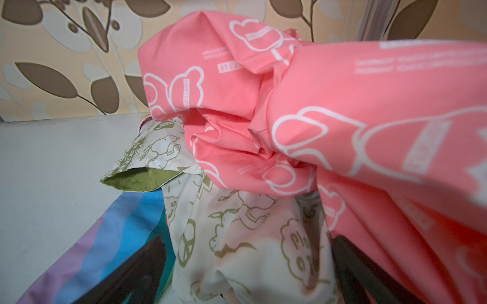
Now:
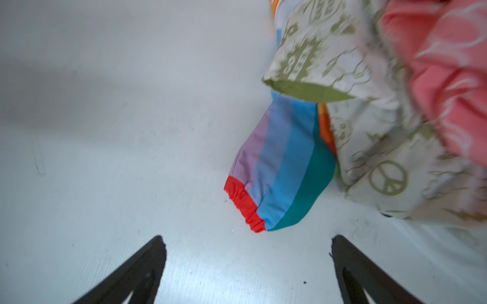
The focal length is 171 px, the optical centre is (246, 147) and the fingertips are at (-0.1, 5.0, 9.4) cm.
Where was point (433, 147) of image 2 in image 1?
[212, 189]
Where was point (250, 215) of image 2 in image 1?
out of view
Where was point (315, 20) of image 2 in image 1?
[150, 126]
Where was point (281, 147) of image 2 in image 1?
[110, 252]
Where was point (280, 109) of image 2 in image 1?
[120, 206]
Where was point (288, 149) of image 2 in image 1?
[118, 251]
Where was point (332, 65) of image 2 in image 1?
[148, 150]
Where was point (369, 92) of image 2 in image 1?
[179, 164]
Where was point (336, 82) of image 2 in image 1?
[150, 161]
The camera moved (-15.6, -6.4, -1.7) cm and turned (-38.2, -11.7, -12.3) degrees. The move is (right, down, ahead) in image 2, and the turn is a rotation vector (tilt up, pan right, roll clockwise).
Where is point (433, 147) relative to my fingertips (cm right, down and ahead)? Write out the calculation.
Same point in image 1: (212, 189)
Lens distortion: small
Without the rotation = (212, 189) rotated by (38.2, 11.7, 12.3) degrees = (252, 65)
Parallax in x = 252 − 433 = -181 px
Pixels from centre = 252 − 246 = 6 px
Depth = (focal length × move right − pixels from centre × move ahead) / parallax = (171 × (-15.6) − 6 × (-1.7)) / (-181) = (-2667.6 − (-10.2)) / (-181) = -2657.4 / (-181) = 14.7 cm
Right of the camera ≈ 16.2 cm
Down from the camera ≈ -0.1 cm
Offset = (right, down, depth) − fingertips = (16.2, -0.1, 14.7) − (-0.1, 5.0, 9.4) = (16.3, -5.1, 5.3) cm
Is that point where the fingertips would close? no
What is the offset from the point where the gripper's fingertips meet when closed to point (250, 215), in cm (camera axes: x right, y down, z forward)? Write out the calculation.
Same point in image 1: out of view, so can't triangulate
Depth ≈ 22.4 cm
Right of the camera ≈ 0.5 cm
Down from the camera ≈ 8.4 cm
Offset = (right, down, depth) − fingertips = (0.5, 8.4, 22.4) − (-0.1, 5.0, 9.4) = (0.6, 3.4, 13.0) cm
Is that point where the fingertips would close? no
